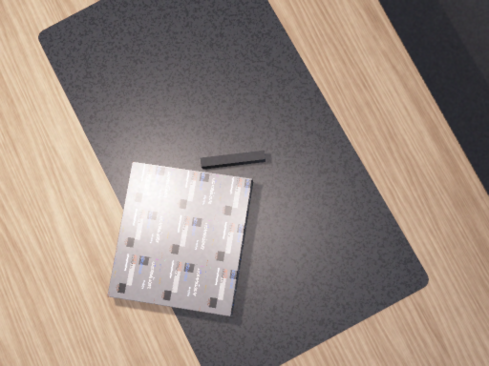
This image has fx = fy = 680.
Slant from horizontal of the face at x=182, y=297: 0°
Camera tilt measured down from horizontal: 79°
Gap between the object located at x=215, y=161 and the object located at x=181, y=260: 9 millimetres
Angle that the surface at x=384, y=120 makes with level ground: 0°
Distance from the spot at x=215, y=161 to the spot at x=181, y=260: 161 millimetres
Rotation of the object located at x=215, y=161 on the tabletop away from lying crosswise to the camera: 6°
